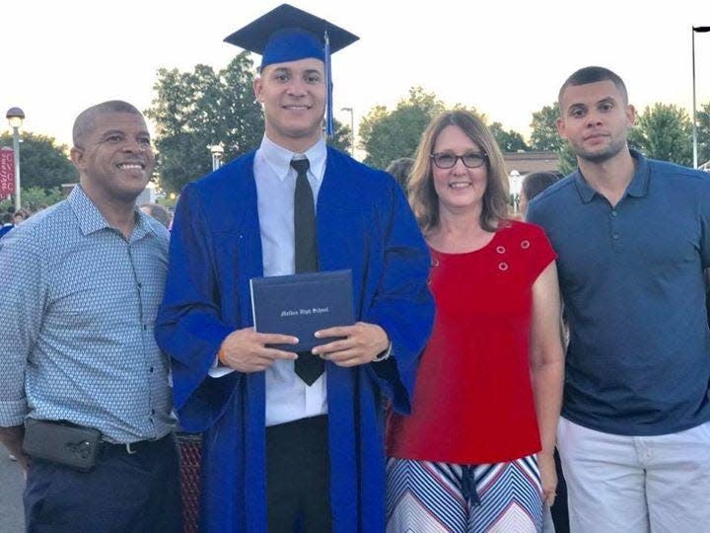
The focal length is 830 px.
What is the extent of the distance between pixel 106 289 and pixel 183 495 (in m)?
0.92

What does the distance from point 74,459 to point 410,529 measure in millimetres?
1105

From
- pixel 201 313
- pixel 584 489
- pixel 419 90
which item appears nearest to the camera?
pixel 201 313

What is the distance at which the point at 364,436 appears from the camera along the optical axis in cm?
266

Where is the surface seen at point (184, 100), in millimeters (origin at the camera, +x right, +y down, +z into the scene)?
(-10876, -10624, 53219)

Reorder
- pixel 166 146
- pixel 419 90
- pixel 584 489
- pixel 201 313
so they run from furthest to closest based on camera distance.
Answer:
1. pixel 419 90
2. pixel 166 146
3. pixel 584 489
4. pixel 201 313

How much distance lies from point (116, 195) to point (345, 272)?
93 cm

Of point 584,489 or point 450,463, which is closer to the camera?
point 450,463

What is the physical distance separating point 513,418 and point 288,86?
4.40 ft

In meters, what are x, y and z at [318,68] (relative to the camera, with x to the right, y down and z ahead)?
(-0.13, -0.69, 2.88)

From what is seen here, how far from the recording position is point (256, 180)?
2.79 metres

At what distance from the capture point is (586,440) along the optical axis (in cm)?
320

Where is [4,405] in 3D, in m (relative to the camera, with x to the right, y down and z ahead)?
(-1.15, 0.45, 2.73)

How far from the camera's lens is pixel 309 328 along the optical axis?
94.8 inches

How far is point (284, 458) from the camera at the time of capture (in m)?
2.65

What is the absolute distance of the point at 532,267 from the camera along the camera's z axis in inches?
113

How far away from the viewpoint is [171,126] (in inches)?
2071

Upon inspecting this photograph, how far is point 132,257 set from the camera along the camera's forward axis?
9.23 ft

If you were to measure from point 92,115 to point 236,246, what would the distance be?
0.75 meters

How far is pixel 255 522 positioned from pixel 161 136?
5161 cm

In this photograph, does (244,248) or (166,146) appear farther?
(166,146)

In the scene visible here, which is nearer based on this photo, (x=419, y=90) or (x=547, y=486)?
(x=547, y=486)

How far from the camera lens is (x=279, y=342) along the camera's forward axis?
93.7 inches
